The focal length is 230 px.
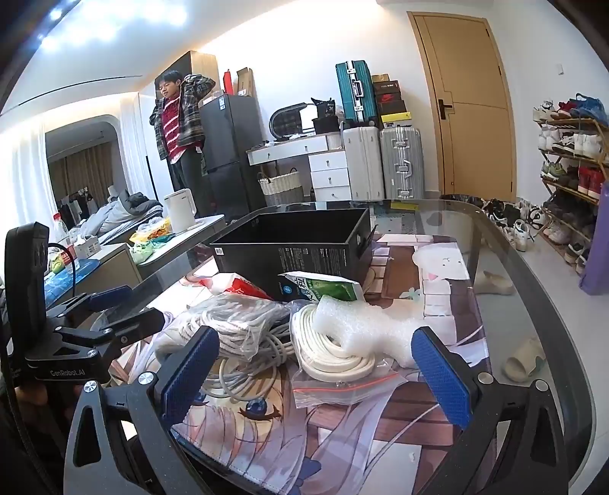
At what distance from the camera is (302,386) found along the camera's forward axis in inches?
5.38

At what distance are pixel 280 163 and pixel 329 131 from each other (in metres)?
0.781

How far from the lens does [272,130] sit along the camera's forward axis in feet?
7.399

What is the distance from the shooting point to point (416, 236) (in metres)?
0.375

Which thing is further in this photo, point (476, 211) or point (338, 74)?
point (338, 74)

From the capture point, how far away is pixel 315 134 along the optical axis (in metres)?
1.918

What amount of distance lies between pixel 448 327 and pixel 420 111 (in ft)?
7.828

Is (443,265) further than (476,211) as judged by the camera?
No

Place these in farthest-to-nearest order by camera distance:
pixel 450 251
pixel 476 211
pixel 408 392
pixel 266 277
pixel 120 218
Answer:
pixel 120 218
pixel 476 211
pixel 450 251
pixel 266 277
pixel 408 392

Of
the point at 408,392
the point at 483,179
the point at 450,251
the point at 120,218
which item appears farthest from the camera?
the point at 483,179

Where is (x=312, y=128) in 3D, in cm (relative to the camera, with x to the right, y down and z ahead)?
(-3.7, -133.6, 204.2)

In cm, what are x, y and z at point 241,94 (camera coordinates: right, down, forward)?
(-87.7, -198.6, 210.3)

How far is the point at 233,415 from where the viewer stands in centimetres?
14.1

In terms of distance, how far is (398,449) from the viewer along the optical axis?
0.337 ft

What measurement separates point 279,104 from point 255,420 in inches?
110.07

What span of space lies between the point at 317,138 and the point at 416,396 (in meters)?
2.080

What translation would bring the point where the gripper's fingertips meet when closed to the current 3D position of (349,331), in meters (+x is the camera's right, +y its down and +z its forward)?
(0.022, 0.009, 0.026)

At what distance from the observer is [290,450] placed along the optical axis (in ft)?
0.374

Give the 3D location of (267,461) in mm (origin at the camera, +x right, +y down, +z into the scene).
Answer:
(-31, 126, 107)

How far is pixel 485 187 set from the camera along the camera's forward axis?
6.181ft

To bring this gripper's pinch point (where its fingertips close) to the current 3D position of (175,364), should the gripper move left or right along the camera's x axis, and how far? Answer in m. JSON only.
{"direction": "left", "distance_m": 0.054}

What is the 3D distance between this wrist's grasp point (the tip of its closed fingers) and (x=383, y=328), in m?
0.057

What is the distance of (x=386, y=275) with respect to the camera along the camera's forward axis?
0.926 feet

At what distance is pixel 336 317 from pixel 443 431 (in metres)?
0.113

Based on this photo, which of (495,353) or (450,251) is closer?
(495,353)

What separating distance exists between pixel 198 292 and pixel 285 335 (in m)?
0.195

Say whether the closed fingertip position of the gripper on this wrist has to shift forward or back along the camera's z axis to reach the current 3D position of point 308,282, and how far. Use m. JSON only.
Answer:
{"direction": "forward", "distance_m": 0.056}
